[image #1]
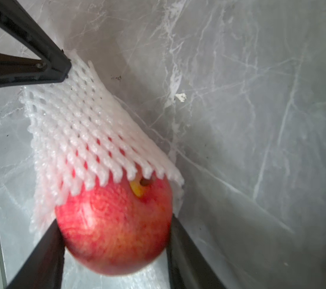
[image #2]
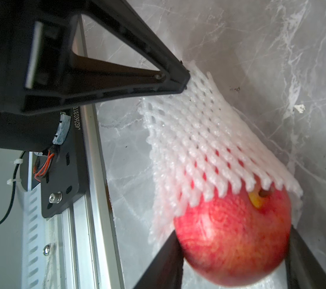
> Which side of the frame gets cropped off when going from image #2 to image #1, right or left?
left
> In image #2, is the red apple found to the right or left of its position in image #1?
right
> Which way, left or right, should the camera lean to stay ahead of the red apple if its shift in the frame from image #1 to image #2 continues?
right
